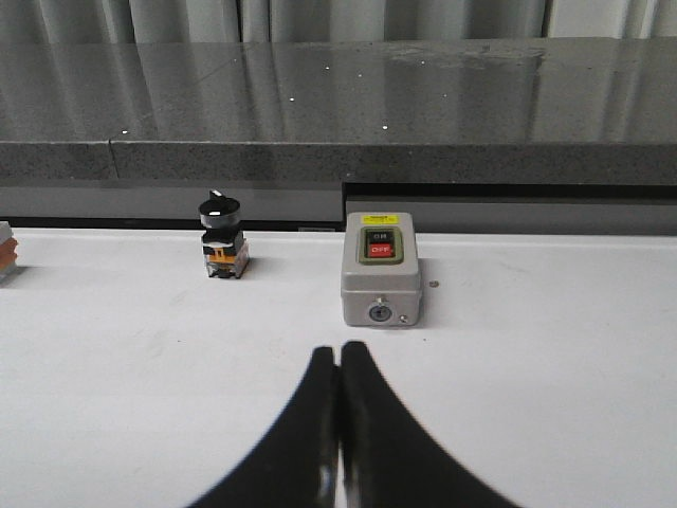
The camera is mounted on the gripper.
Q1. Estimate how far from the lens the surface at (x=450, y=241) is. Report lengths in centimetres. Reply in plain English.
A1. The surface at (x=450, y=241) sits 49.9 cm from the camera.

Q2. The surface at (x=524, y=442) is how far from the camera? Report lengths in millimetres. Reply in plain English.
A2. The range from the camera to the surface at (x=524, y=442) is 293 mm.

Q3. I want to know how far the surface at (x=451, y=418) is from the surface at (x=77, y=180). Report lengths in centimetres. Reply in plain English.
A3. A straight line from the surface at (x=451, y=418) to the surface at (x=77, y=180) would be 43.4 cm long.

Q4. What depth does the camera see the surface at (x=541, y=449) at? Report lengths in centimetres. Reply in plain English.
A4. Relative to the camera, the surface at (x=541, y=449) sits at a depth of 28.9 cm.

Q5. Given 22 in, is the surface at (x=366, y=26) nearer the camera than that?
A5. No.

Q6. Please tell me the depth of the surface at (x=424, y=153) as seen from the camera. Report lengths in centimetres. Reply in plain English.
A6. The surface at (x=424, y=153) sits 46.8 cm from the camera.

